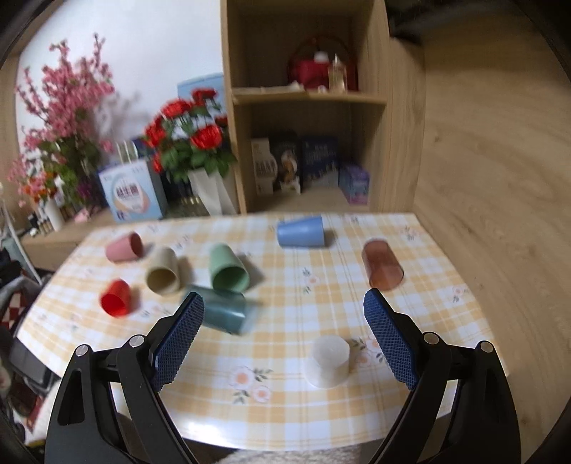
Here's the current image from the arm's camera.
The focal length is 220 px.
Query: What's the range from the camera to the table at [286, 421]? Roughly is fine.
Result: about 21 cm
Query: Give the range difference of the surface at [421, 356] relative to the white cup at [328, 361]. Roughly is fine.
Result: about -16 cm
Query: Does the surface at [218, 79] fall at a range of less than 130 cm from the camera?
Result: yes
